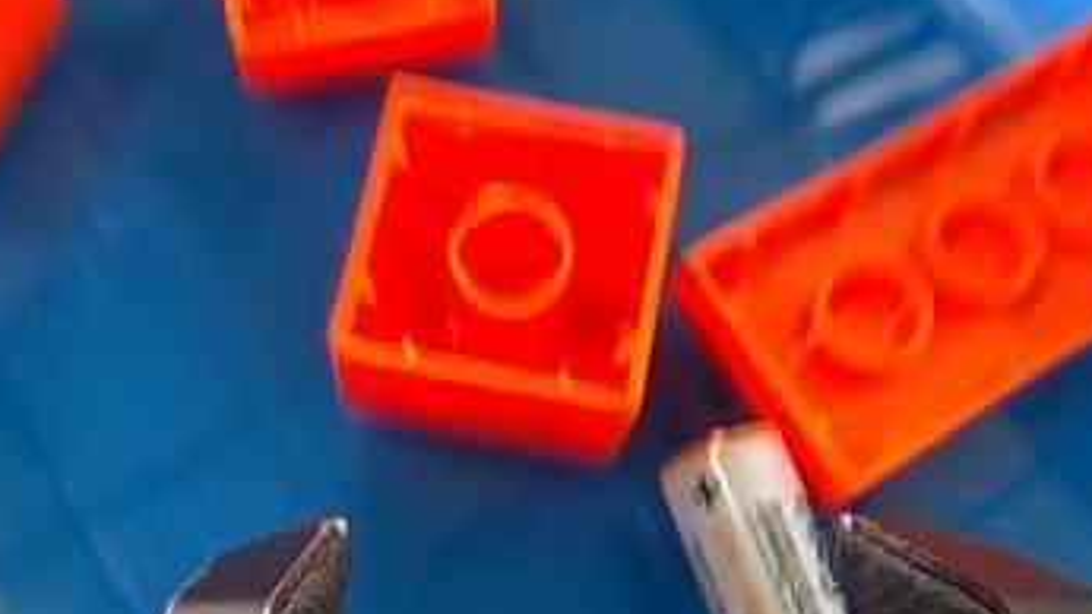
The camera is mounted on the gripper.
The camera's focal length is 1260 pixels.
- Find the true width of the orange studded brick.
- 34 mm
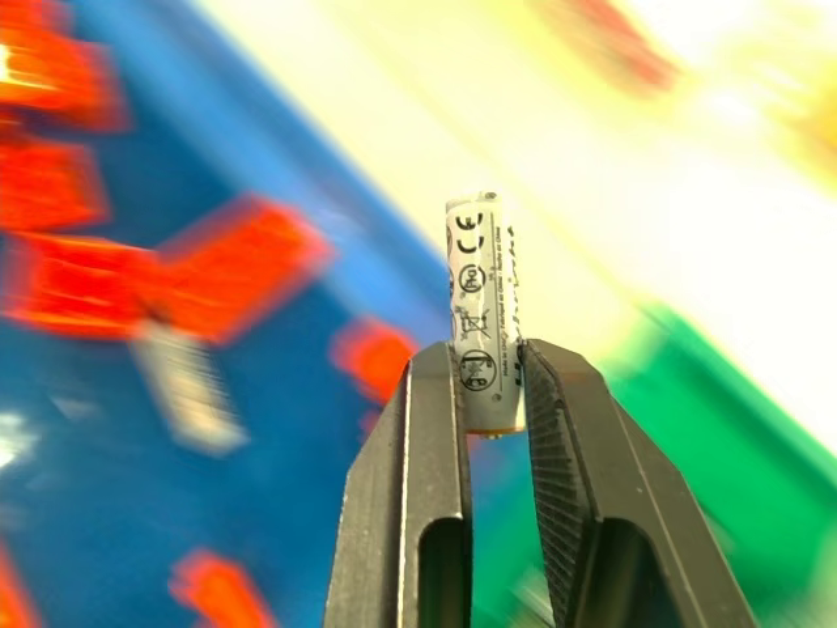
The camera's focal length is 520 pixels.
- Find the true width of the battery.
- 13 mm
